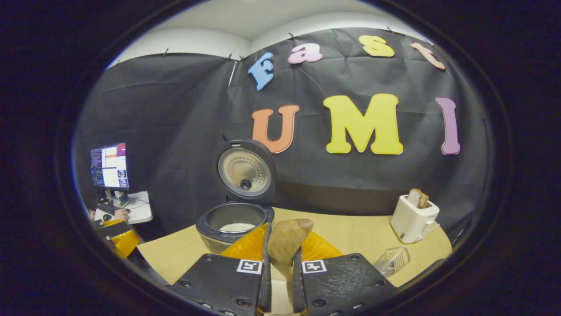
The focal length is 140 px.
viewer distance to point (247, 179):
20.5 in
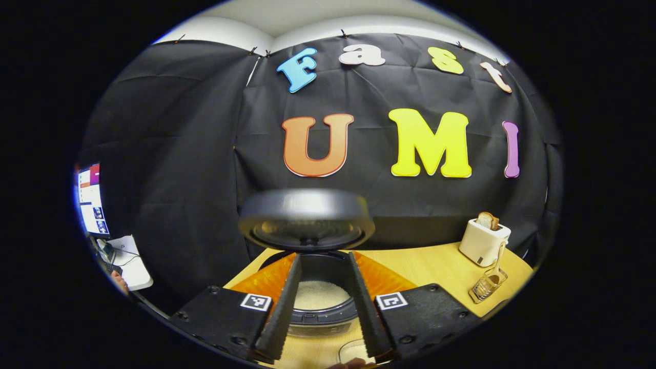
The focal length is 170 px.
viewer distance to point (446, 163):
18.4 in
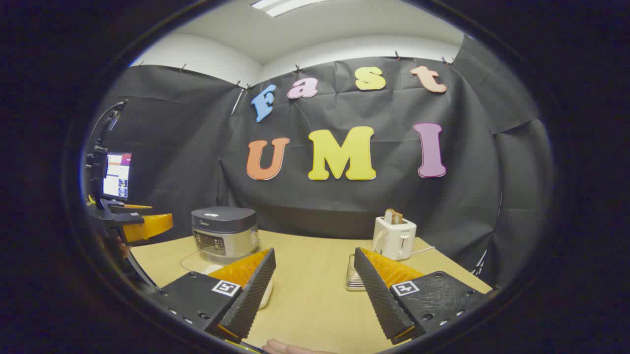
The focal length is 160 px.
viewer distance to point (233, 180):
43.2 in
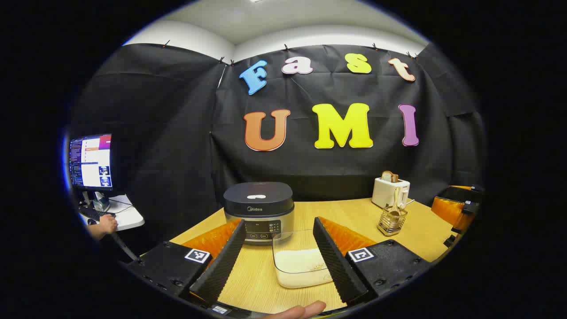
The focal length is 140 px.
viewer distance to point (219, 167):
35.4 in
